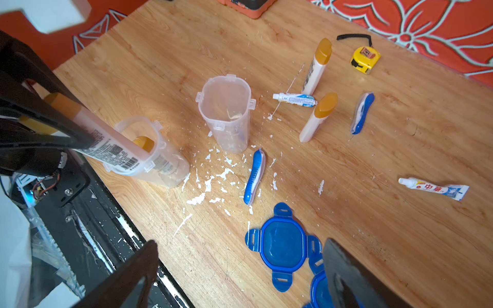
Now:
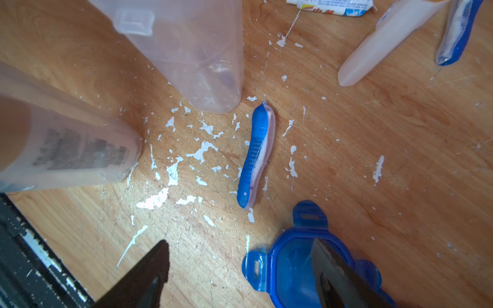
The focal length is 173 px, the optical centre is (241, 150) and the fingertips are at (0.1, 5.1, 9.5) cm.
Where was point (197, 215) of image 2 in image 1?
[221, 209]
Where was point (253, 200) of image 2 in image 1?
[252, 201]
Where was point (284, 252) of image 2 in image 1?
[268, 228]
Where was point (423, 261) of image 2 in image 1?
[345, 239]
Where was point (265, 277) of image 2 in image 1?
[258, 243]
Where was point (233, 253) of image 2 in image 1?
[240, 231]
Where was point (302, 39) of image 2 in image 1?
[281, 116]
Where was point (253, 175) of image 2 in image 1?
[253, 187]
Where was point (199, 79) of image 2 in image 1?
[226, 134]
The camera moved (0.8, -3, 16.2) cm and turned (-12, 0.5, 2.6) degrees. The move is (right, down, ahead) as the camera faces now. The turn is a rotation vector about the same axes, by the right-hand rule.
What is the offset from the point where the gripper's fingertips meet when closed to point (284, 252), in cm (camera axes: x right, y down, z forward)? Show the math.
Same point in image 1: (268, 228)
Lens distortion: small
With the camera's turn undone = (268, 228) rotated by (12, -0.5, -2.6) degrees = (267, 186)
Parallax in y = 186 - 252 = -66 px
Pixels from centre = 186 - 150 = 36 px
Depth = (focal length * move down - pixels from centre * move ahead) / parallax = (173 * (-3) - 36 * 16.2) / (-66) = (-519 - 583.2) / (-66) = -1102.2 / (-66) = 16.7 cm
Right of the camera ≈ 4.2 cm
Down from the camera ≈ 9.2 cm
Offset = (right, down, depth) - fingertips = (4.2, 9.2, 16.7) - (0.1, 5.1, 9.5) = (4.1, 4.1, 7.2) cm
If I closed now, would that point be between the fingertips? no
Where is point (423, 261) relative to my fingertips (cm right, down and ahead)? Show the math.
Same point in image 1: (345, 239)
Lens distortion: small
With the camera's turn undone = (345, 239) rotated by (12, -0.5, -2.6) degrees = (338, 193)
Parallax in x = 338 - 423 = -85 px
Pixels from centre = 338 - 241 = 97 px
Depth = (focal length * move right - pixels from centre * move ahead) / parallax = (173 * 0.8 - 97 * 16.2) / (-85) = (138.4 - 1571.4) / (-85) = -1433 / (-85) = 16.9 cm
Right of the camera ≈ 17.8 cm
Down from the camera ≈ 10.2 cm
Offset = (right, down, depth) - fingertips = (17.8, 10.2, 16.9) - (0.1, 5.1, 9.5) = (17.7, 5.1, 7.4) cm
If I closed now, would that point be between the fingertips? no
